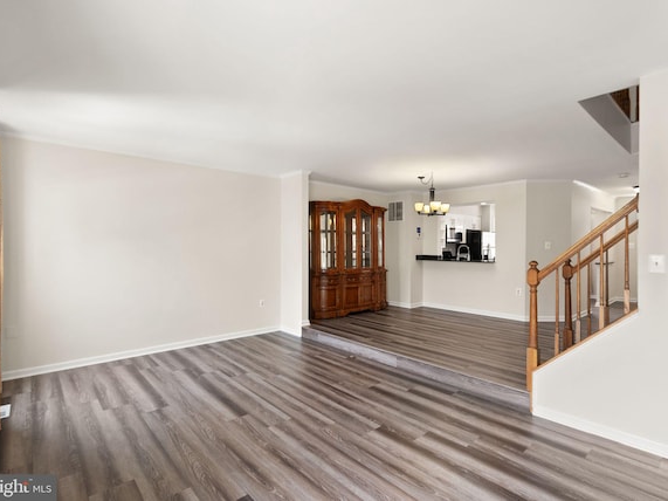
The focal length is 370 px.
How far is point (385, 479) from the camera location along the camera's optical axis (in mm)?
2229

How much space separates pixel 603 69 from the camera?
7.66 ft

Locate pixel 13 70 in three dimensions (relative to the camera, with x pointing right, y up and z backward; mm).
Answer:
(-2087, 1173, -2536)

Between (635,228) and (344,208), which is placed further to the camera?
(344,208)

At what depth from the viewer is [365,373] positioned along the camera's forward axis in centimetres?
405

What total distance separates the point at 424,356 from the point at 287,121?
2847 mm

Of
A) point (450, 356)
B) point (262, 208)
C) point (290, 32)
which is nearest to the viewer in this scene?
point (290, 32)

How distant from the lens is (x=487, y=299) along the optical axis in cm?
658

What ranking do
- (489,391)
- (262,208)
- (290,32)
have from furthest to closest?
(262,208) → (489,391) → (290,32)

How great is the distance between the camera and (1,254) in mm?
3758

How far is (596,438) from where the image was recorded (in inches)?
103

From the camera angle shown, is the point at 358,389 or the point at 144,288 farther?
the point at 144,288

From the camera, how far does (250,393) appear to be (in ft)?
11.7

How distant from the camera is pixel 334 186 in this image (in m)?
6.69

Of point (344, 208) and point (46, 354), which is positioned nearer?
point (46, 354)

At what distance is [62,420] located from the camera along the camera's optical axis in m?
3.07

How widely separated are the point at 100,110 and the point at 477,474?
3.94 m

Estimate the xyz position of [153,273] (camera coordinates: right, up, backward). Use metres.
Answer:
(-2.30, -0.29, -4.89)

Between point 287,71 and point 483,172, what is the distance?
13.1 feet

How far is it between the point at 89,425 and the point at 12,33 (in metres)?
2.68

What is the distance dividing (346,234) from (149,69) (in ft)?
14.4

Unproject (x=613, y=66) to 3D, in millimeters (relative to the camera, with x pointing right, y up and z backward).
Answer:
(1771, 1166, -2290)

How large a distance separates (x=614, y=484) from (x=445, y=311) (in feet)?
16.0
